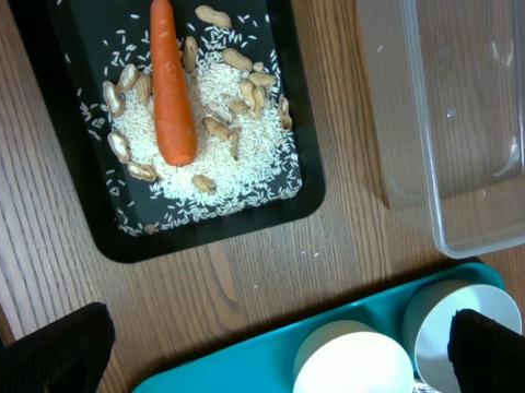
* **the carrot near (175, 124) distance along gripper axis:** 19.4 centimetres
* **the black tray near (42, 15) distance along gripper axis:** 22.1 centimetres
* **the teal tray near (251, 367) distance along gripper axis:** 17.2 centimetres
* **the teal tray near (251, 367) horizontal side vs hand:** left
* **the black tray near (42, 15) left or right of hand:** left
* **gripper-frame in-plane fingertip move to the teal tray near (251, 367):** 3.1 centimetres left and 23.6 centimetres down
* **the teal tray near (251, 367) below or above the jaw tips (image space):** below
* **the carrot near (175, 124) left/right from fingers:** 8.1 centimetres left
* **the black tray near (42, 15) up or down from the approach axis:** up
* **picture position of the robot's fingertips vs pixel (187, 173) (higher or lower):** lower
